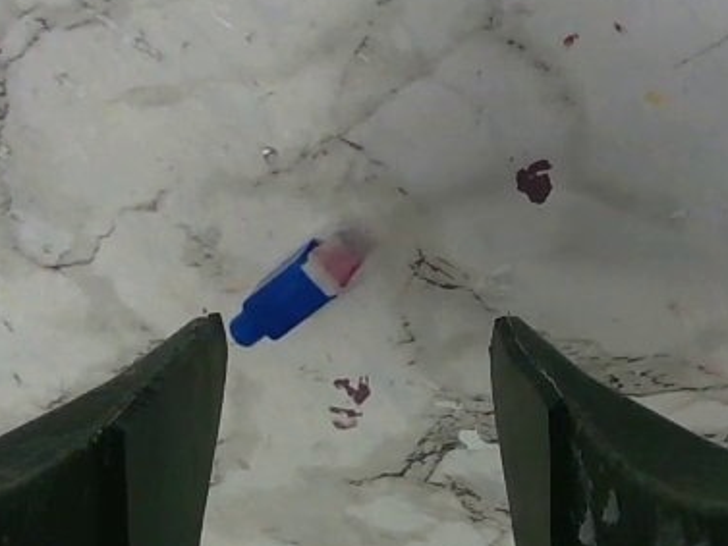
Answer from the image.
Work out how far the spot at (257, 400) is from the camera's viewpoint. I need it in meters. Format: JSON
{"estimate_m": 0.219}
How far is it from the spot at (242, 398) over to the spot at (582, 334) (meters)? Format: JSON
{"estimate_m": 0.100}
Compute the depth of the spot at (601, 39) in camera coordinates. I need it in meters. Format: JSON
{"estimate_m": 0.137}
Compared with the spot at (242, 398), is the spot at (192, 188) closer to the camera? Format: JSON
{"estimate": true}
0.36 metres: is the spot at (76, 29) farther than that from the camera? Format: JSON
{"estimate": false}
